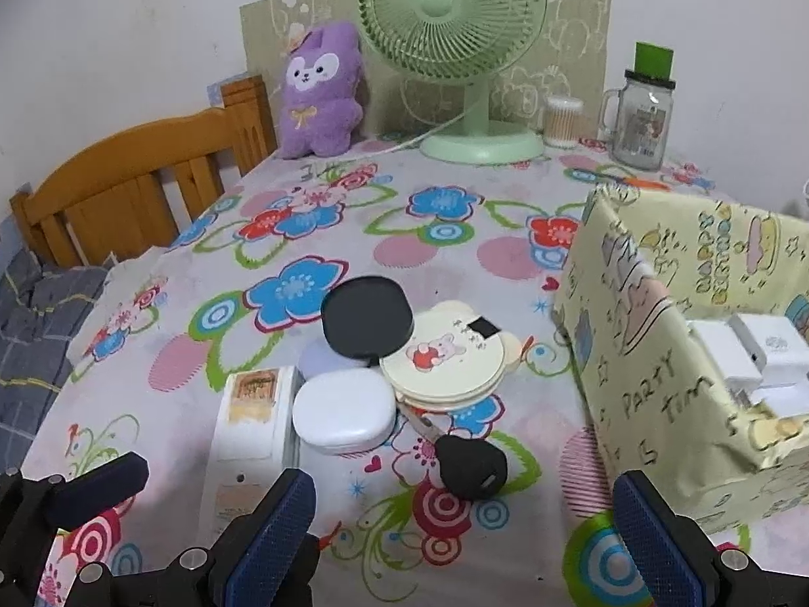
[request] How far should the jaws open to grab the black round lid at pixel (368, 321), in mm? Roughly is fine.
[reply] 56
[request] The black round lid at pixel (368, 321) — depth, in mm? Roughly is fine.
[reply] 241
